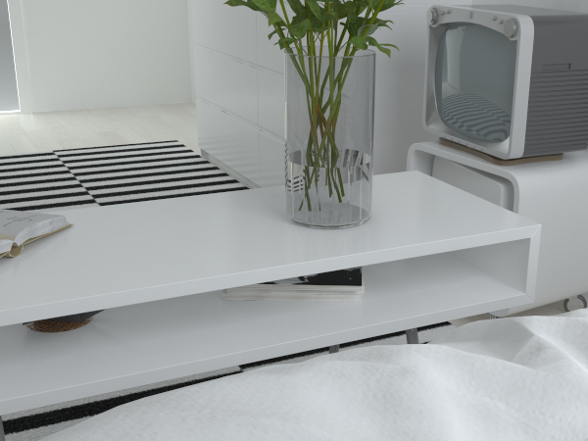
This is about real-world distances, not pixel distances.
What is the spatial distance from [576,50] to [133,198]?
204 centimetres

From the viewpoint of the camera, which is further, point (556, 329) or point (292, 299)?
point (292, 299)

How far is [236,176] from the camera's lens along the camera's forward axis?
3.96 metres

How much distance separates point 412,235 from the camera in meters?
1.54

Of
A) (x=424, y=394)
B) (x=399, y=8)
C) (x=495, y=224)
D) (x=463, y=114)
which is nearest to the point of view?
(x=424, y=394)

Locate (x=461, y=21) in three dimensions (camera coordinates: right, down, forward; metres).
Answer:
(0.43, -0.52, 2.25)

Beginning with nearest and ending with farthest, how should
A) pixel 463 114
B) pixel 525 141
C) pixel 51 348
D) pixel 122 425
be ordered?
1. pixel 122 425
2. pixel 51 348
3. pixel 525 141
4. pixel 463 114

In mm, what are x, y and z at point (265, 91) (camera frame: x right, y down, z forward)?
(-109, -498, 3419)

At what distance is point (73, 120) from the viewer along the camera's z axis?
5181mm

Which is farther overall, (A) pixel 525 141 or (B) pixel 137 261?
(A) pixel 525 141

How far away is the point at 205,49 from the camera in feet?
13.3

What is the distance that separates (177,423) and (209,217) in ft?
4.67

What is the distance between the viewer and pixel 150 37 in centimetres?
556

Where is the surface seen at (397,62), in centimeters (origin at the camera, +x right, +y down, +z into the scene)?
(33, -51, 279)

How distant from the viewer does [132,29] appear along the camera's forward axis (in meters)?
5.50

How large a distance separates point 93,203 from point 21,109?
2.05 m

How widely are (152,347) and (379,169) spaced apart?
5.18ft

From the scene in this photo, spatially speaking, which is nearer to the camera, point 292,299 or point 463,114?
point 292,299

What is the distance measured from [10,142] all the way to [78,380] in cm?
352

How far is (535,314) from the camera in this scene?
2470mm

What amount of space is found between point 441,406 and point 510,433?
3cm

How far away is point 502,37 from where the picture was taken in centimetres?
214

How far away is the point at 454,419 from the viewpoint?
0.91 ft
